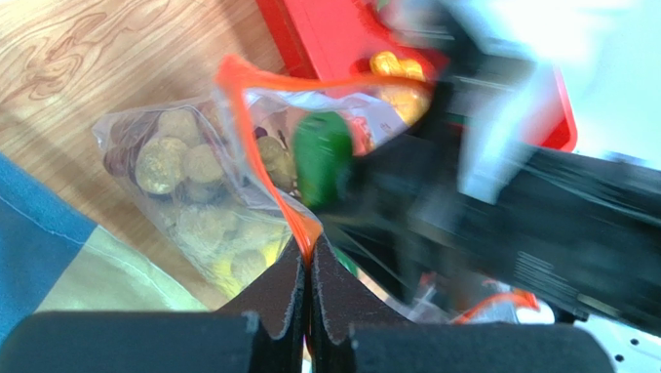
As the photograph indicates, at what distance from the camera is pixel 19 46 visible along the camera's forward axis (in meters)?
0.281

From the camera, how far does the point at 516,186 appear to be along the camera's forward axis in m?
0.144

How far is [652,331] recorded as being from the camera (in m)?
0.138

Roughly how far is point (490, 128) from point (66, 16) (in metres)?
0.312

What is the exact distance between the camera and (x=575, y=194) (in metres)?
0.140

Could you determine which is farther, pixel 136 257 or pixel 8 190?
pixel 136 257

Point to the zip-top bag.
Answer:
(182,193)

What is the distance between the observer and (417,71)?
1.420 feet

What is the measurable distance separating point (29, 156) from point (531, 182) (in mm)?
317

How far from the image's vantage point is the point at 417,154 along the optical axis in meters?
0.146

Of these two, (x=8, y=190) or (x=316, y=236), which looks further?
(x=8, y=190)

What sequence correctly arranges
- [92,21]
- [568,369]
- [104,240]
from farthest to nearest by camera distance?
1. [92,21]
2. [104,240]
3. [568,369]

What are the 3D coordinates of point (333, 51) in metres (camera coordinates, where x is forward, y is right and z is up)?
(0.410, 0.003, 0.132)

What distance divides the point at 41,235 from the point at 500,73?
0.817 feet

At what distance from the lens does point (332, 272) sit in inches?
4.00

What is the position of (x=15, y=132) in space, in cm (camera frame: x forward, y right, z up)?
(28.2, -22.1, 3.8)

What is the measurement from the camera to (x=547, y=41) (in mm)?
97

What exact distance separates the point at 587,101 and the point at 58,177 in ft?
2.034
